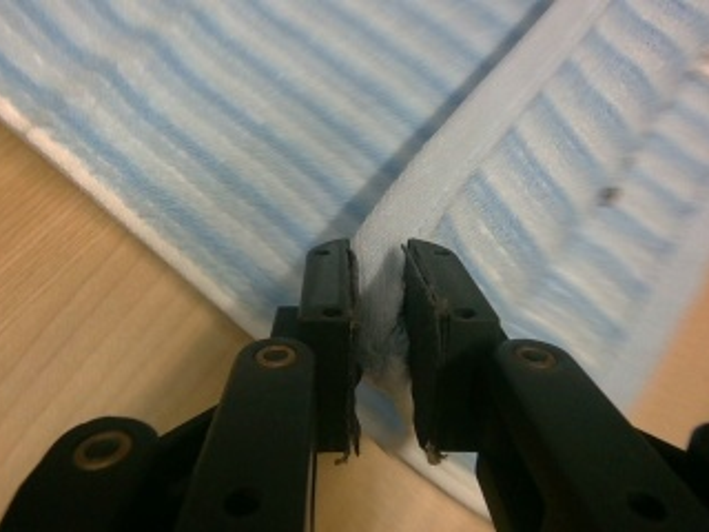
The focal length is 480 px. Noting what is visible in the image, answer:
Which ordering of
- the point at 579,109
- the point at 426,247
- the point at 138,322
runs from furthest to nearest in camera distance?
the point at 579,109, the point at 138,322, the point at 426,247

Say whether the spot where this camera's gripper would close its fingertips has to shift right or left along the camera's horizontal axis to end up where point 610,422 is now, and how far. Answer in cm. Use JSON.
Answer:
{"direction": "right", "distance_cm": 2.6}

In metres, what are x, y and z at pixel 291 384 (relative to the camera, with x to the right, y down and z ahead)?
(-0.009, 0.016, 0.066)

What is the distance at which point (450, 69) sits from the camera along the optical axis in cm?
17.6

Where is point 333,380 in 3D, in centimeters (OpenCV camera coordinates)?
(-0.4, 1.9, 8.0)

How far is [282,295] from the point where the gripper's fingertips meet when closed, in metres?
0.031

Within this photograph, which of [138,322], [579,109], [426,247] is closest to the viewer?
[426,247]

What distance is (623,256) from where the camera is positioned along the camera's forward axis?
0.163 metres

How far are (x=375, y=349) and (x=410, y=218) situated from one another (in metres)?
0.046

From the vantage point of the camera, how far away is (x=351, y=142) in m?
0.161

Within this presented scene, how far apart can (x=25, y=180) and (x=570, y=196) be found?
0.595ft

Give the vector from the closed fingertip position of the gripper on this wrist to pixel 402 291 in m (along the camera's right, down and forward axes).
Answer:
(0.006, 0.000, 0.003)

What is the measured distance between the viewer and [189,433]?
0.066 meters

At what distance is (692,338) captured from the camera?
0.157 m

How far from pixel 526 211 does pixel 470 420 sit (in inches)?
3.83

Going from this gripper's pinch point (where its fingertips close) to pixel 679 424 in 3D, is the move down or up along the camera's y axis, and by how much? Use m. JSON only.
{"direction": "down", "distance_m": 0.041}

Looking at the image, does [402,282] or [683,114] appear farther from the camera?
[683,114]

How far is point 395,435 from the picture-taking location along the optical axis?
12.0cm

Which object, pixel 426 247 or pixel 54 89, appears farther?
pixel 54 89

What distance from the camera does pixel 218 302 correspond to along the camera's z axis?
14.1 centimetres

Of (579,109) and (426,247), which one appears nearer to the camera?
(426,247)

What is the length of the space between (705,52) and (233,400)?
227mm

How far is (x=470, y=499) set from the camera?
11.8 cm

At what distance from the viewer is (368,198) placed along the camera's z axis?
0.153 metres

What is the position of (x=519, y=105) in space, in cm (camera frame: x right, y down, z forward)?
(5.7, -5.6, 17.0)

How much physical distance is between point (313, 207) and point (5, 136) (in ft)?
0.352

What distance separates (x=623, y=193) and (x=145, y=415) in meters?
0.171
